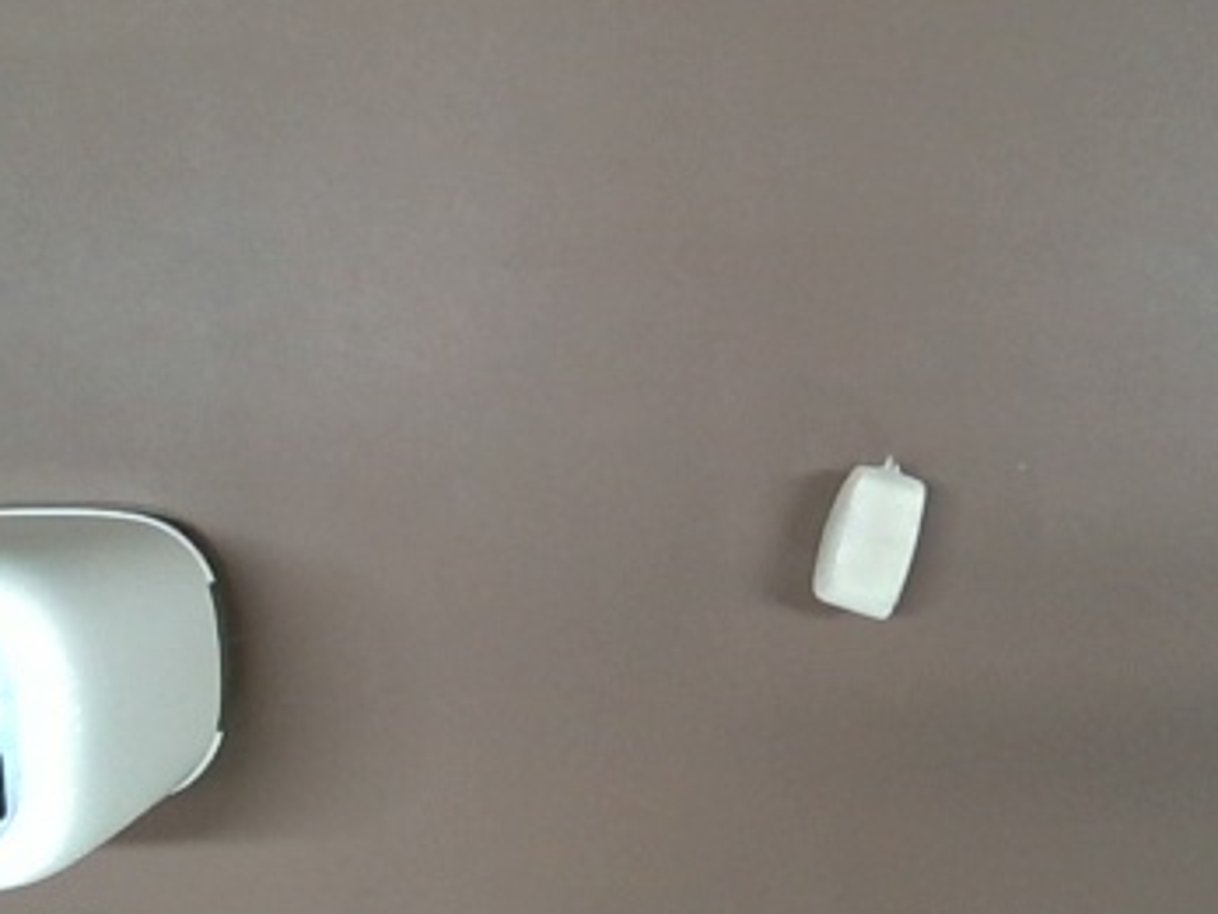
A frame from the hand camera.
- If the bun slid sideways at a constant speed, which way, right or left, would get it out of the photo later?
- Left.
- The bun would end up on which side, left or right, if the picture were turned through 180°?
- Left.
